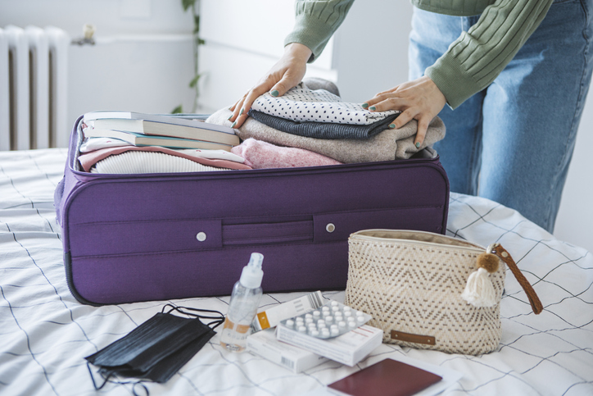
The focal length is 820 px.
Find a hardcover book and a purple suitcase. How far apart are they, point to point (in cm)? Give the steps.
Hardcover book: at (161, 125), depth: about 131.8 cm
Purple suitcase: at (232, 224), depth: about 125.9 cm
Gap in the image plane: about 19.4 cm
Depth gap = 131.8 - 125.9 = 5.9 cm
Straight-line distance = sqrt(gap in the image plane^2 + depth gap^2) = sqrt(19.4^2 + 5.9^2) = 20.3 cm
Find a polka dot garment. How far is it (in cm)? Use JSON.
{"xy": [315, 107], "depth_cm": 132.9}
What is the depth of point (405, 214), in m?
1.32
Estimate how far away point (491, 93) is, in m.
1.61
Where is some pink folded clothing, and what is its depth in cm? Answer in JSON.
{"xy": [115, 151], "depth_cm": 123.2}
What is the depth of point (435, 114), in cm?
136.8
